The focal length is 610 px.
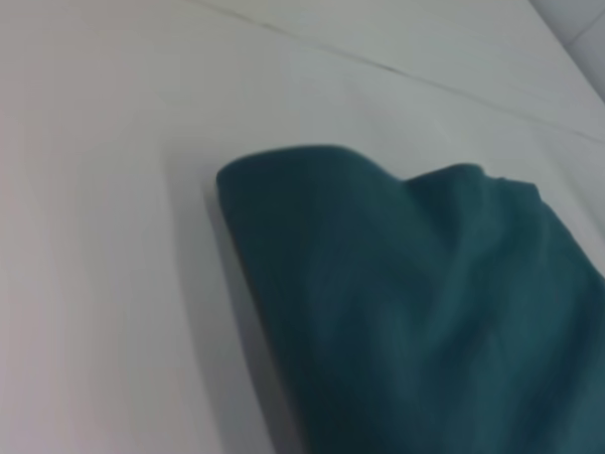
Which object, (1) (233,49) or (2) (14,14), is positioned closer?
(2) (14,14)

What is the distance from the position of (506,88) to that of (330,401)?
1.515ft

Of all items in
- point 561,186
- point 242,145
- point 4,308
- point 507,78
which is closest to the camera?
point 4,308

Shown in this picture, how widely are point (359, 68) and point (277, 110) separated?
11.5 cm

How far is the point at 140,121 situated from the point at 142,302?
0.090m

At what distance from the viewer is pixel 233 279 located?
23.9 cm

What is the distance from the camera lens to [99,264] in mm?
208

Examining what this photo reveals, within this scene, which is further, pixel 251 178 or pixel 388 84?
pixel 388 84

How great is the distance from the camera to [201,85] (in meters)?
0.305

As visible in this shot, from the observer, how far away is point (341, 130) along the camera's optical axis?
1.177 ft

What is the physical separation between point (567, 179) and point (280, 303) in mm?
390

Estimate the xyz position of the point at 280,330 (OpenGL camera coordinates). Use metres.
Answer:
(-0.008, -0.038, -0.223)

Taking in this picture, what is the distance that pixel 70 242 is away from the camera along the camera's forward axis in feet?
0.680

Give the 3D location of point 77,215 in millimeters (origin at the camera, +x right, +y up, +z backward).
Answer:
(-79, 4, -215)

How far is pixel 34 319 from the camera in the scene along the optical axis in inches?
7.22

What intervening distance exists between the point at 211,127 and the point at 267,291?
0.316 feet

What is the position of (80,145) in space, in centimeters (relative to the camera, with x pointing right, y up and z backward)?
(-8.5, 3.1, -23.5)

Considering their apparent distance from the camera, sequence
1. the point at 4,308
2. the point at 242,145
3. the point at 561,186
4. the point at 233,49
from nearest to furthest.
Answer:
the point at 4,308
the point at 242,145
the point at 233,49
the point at 561,186

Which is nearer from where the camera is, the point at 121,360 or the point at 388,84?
the point at 121,360

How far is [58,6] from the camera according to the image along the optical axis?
0.277 meters

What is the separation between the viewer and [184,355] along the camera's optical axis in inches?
8.11

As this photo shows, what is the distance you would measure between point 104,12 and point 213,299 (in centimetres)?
15.7

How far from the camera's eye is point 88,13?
0.937ft
